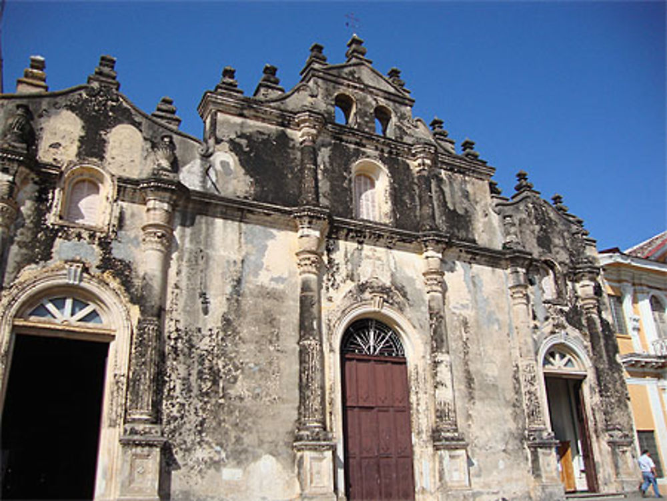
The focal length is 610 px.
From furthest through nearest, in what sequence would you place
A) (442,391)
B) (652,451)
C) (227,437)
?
(652,451)
(442,391)
(227,437)

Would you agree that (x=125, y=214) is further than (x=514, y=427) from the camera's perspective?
No

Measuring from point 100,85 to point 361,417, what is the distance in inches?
348

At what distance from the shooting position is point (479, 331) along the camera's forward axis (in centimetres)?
1520

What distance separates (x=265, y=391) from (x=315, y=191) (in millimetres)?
4684

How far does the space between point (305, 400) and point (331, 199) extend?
4822mm

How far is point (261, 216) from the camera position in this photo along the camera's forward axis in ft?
43.4

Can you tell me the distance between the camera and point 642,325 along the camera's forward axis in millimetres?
18938

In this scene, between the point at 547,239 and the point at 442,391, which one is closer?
the point at 442,391

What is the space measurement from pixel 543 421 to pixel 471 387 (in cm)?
216

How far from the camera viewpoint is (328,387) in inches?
499

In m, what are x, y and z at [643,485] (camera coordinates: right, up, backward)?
(7.89, -5.99, -15.55)

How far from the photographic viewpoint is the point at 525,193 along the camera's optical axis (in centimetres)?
1802

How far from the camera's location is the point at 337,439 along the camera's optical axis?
40.8 feet

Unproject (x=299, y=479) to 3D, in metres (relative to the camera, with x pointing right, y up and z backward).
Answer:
(-0.64, -4.35, -11.59)

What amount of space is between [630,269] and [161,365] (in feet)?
48.7

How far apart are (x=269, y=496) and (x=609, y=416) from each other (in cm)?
974

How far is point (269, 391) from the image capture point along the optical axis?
39.4 feet

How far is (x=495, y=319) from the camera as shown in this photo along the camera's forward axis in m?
15.6

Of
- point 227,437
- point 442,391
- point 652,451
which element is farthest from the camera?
point 652,451

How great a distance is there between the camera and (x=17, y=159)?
10.9 m

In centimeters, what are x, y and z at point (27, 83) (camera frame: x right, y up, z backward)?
(-646, 352, -1291)

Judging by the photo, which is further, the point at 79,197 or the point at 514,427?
the point at 514,427
